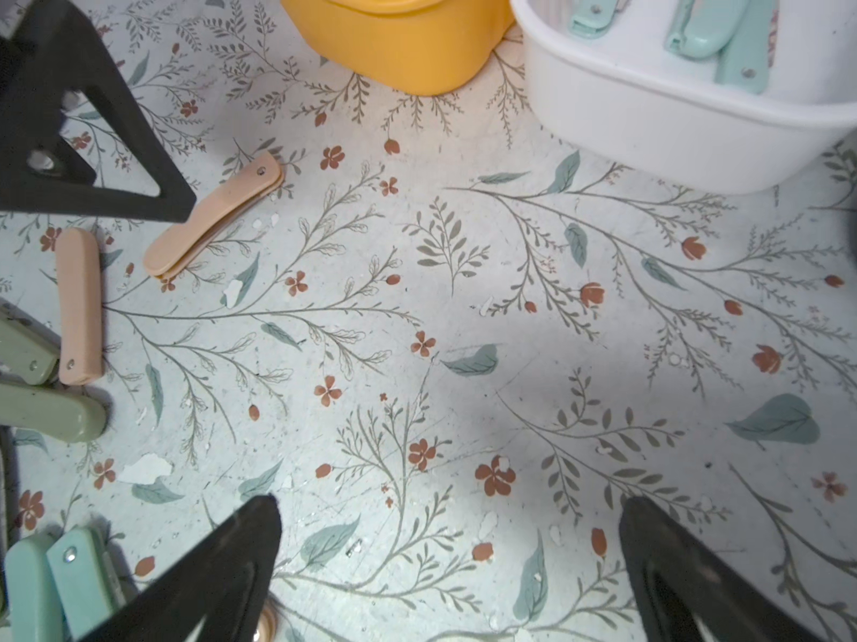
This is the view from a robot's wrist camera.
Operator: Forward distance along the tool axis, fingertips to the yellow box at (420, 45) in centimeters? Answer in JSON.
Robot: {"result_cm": 16.6}
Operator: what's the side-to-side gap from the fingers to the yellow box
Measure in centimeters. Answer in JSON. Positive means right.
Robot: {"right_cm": -1.7}
